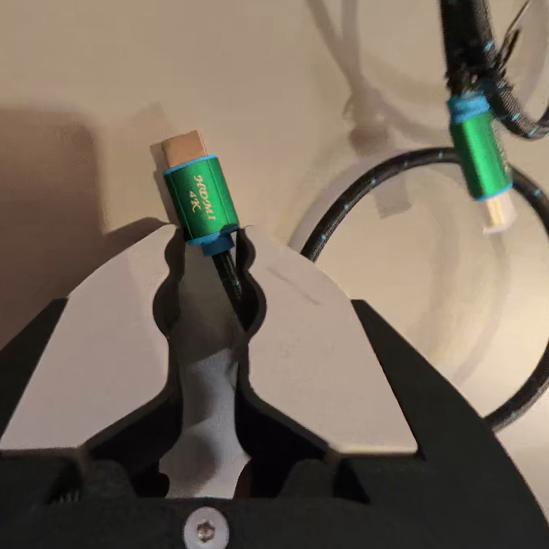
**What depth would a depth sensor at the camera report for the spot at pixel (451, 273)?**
I'd say 194 mm.

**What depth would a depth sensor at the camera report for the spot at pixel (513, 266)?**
I'd say 205 mm.

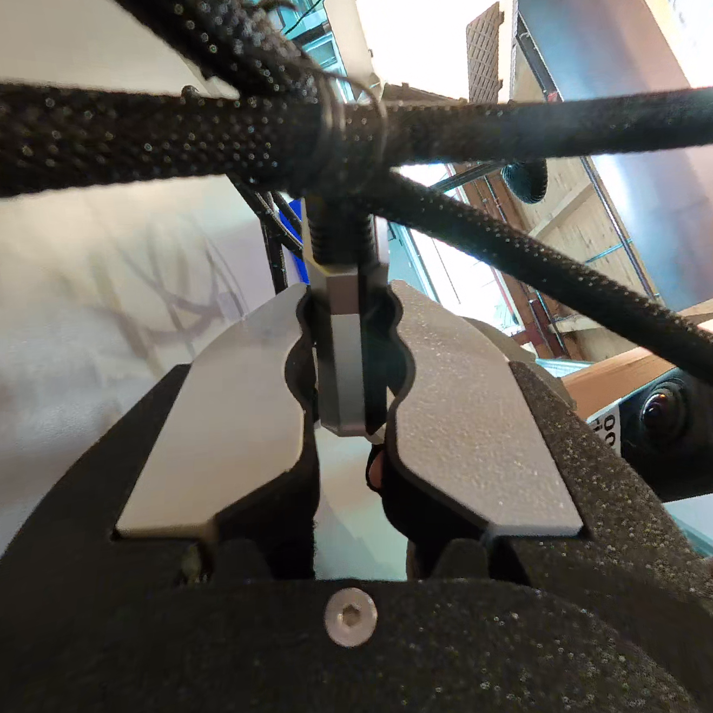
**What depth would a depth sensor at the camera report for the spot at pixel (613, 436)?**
I'd say 203 mm.

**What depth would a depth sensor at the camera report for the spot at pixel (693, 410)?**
I'd say 160 mm.

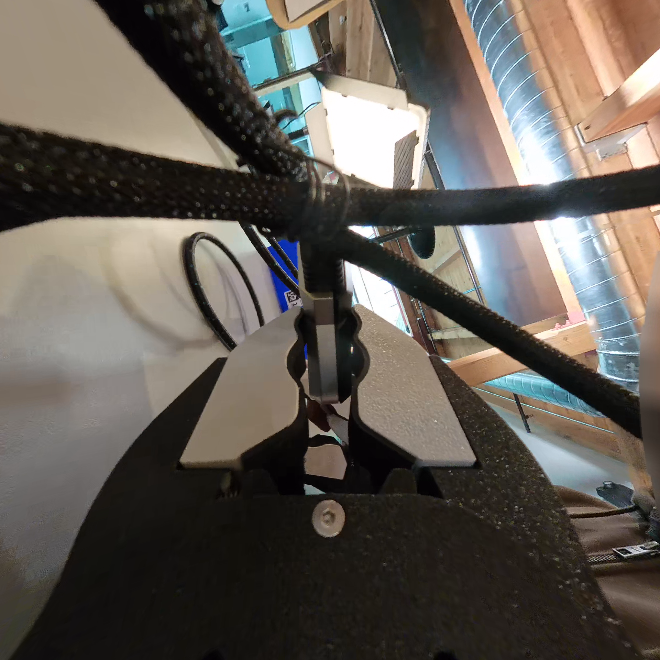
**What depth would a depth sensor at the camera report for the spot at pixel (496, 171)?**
I'd say 2212 mm.

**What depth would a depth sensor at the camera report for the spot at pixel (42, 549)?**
I'd say 78 mm.

